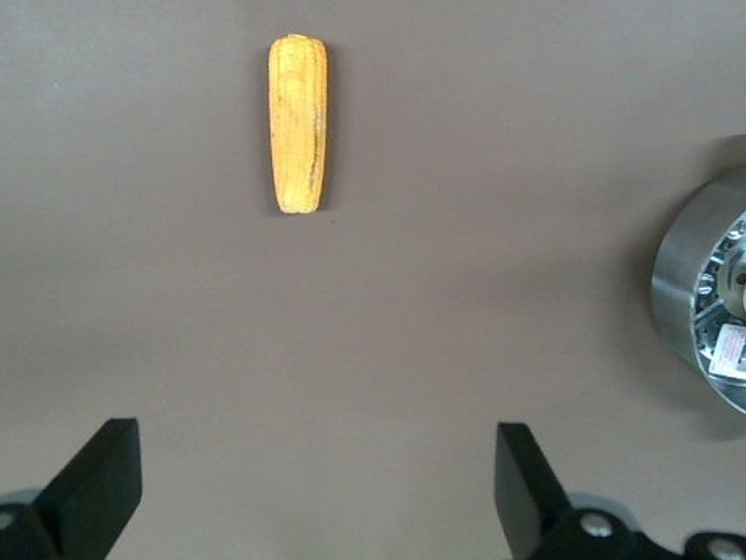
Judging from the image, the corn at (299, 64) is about 152 mm long.
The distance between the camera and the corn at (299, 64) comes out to 506 mm.
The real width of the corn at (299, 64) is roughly 47 mm.
